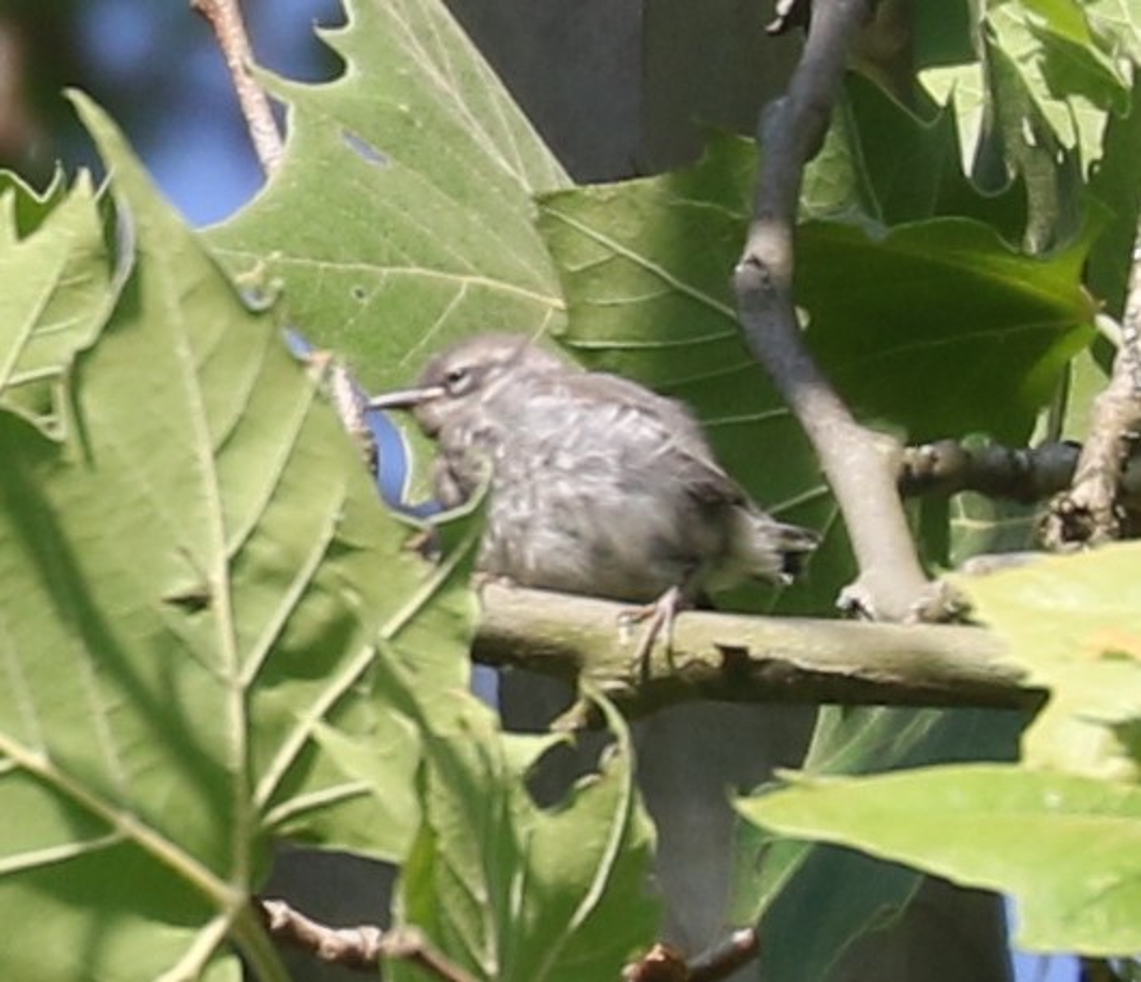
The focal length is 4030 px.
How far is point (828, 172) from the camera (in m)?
0.82
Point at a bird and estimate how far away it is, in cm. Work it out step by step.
Location: (589, 480)
Opposite edges: (413, 385), (783, 583)
Size in the image = √((783 − 413)² + (583 − 385)²) = 420 px
Real size ≈ 9.6 cm
Distance from the camera = focal length × real size / size in the image = 4030 × 9.6 / 420 = 92.1 cm
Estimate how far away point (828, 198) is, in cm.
82.2
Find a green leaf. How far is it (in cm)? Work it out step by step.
Location: (942, 323)
Opposite edges: (798, 293), (1077, 351)
Size in the image = √((1077 − 798)² + (351 − 293)²) = 285 px
Real size ≈ 5.5 cm
Distance from the camera = focal length × real size / size in the image = 4030 × 5.5 / 285 = 77.8 cm
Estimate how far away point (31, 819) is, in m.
0.56
